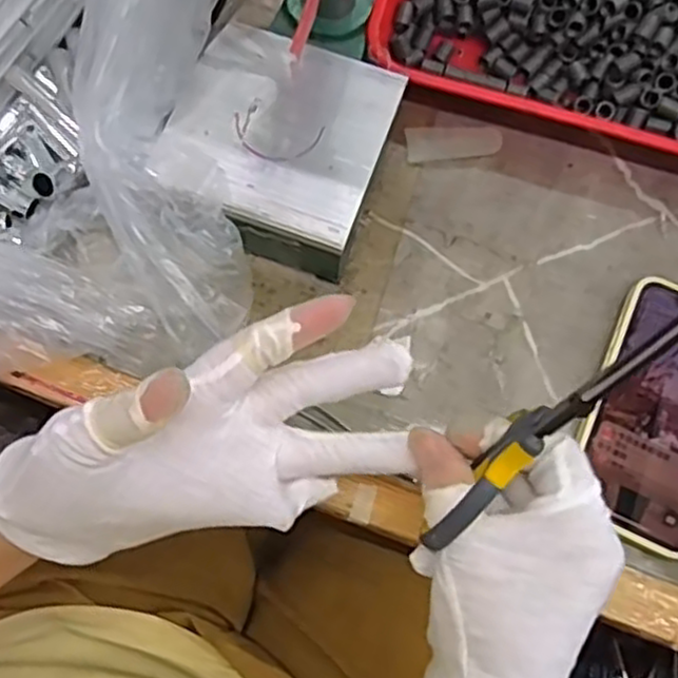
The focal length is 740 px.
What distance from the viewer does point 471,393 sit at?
43.8 centimetres

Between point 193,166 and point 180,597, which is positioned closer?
point 193,166

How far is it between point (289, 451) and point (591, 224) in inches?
10.45

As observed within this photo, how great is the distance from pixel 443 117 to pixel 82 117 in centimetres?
23.8

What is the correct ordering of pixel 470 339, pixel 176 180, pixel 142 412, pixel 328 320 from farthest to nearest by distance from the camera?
pixel 470 339
pixel 176 180
pixel 328 320
pixel 142 412

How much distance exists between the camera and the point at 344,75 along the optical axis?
1.432 ft

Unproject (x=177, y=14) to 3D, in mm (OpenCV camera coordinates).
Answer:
(-85, -171, 379)

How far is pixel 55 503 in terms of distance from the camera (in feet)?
0.915

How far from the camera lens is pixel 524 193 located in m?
0.478

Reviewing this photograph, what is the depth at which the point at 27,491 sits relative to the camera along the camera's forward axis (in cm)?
27.5

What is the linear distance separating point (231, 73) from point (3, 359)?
0.680ft

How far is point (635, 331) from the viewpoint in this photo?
0.443 metres

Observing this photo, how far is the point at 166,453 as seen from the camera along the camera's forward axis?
11.56 inches

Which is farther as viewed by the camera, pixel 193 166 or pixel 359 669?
pixel 359 669

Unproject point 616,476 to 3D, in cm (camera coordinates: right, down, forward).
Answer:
(15.1, 7.4, 41.8)

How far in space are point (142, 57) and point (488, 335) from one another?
0.252 meters

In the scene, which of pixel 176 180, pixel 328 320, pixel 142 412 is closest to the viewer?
pixel 142 412

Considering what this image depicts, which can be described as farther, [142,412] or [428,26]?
[428,26]

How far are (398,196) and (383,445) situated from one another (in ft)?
0.648

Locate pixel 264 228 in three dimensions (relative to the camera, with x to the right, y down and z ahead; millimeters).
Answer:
(-42, -62, 409)

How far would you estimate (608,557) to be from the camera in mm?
295

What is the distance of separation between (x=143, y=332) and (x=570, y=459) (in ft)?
0.704

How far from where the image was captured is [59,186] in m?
0.427
